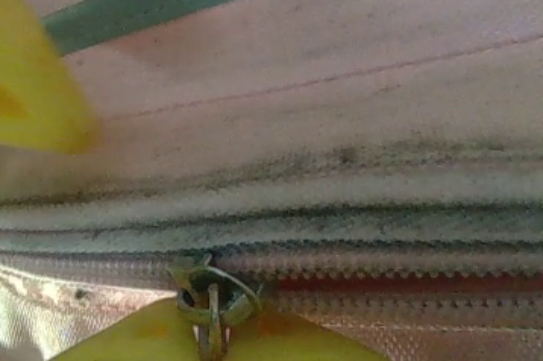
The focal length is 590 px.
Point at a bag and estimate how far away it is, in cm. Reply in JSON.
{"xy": [467, 185], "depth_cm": 8.0}
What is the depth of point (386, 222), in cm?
8.2
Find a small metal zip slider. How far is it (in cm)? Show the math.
Location: (216, 299)
Endpoints: (191, 323), (259, 293)
Size in the image = √((259 − 191)² + (323 − 293)²) = 74 px
Physical size ≈ 1.0 cm
Depth = focal length × physical size ÷ size in the image = 590 × 1.0 ÷ 74 = 8.0 cm
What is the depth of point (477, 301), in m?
0.081
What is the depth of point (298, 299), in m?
0.085
